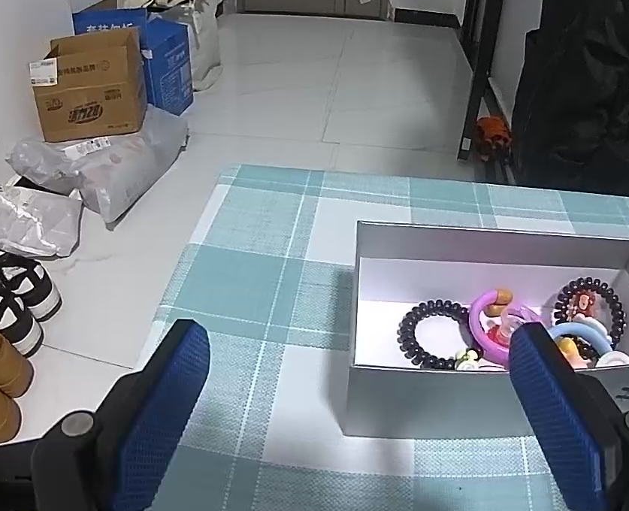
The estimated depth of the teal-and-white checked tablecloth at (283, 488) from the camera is 20.0 centimeters.
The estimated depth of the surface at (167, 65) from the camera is 120.8 centimeters.
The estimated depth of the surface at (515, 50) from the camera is 112.5 centimeters.
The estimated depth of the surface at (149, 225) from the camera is 99.5 centimeters.
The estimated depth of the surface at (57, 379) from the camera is 69.7 centimeters.
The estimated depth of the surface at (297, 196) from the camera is 37.0 centimeters.
